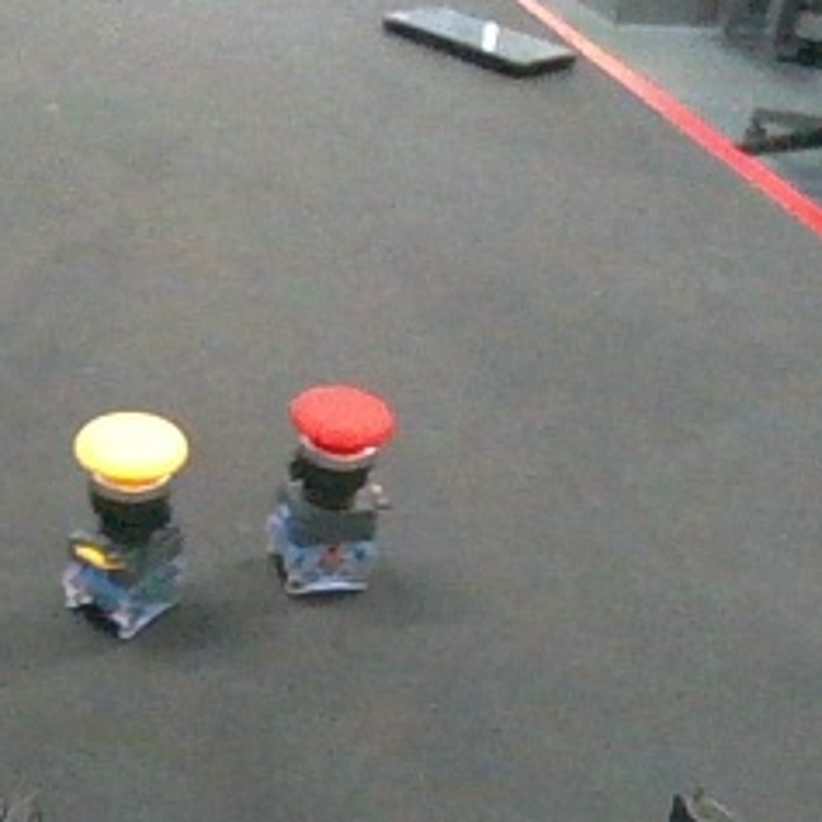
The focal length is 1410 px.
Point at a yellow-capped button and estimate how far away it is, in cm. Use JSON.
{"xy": [130, 452], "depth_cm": 49.3}
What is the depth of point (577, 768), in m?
0.494
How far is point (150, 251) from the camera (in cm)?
82.9
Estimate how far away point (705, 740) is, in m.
0.514
